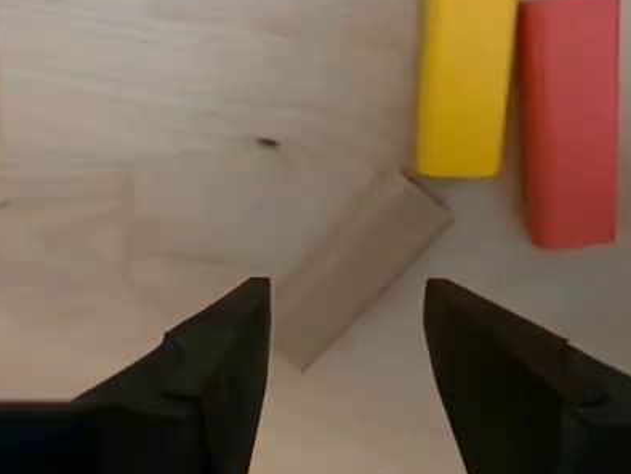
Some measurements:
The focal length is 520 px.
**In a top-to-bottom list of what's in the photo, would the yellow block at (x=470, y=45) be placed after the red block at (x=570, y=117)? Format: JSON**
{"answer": "no"}

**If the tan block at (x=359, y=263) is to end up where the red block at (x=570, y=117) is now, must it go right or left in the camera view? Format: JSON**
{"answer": "right"}

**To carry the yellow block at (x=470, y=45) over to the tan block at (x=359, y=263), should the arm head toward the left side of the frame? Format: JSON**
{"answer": "yes"}

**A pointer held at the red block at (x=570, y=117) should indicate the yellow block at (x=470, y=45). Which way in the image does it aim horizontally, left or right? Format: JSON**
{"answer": "left"}

